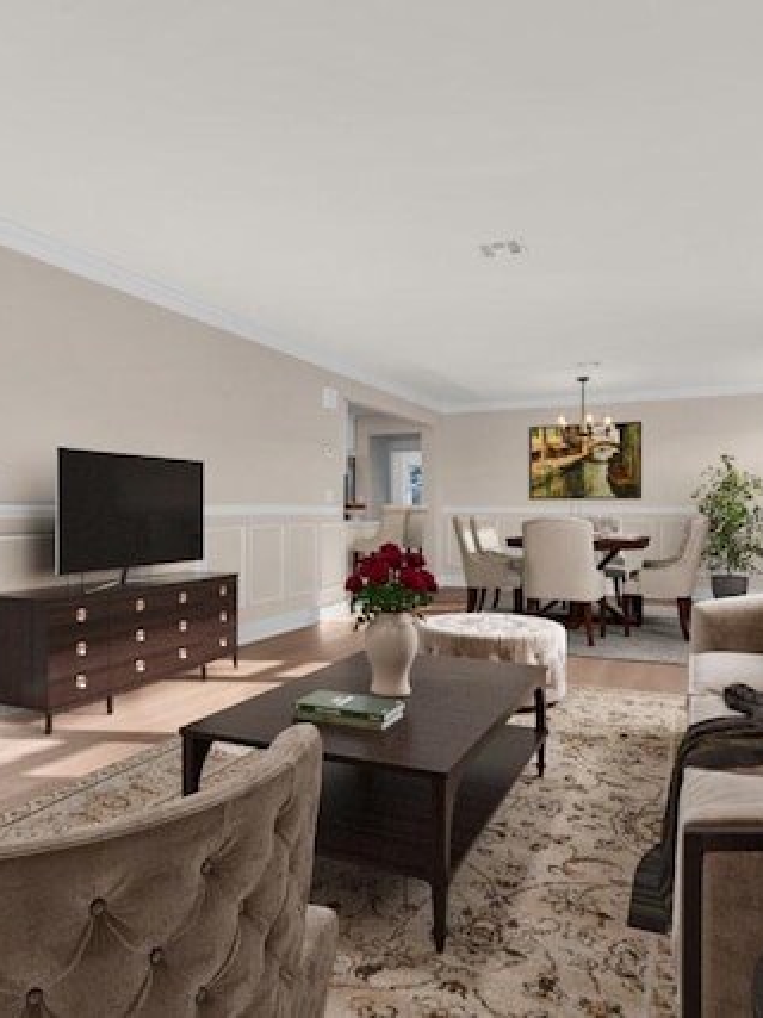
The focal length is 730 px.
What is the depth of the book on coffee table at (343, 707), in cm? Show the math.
Endpoints: (295, 703), (403, 716)
Physical span ~ 31.6 cm
Apparent span = sqrt((403 - 295)**2 + (716 - 703)**2) = 109 px
Distance = focal length * physical span / apparent span = 730 * 31.6 / 109 = 211.6 cm
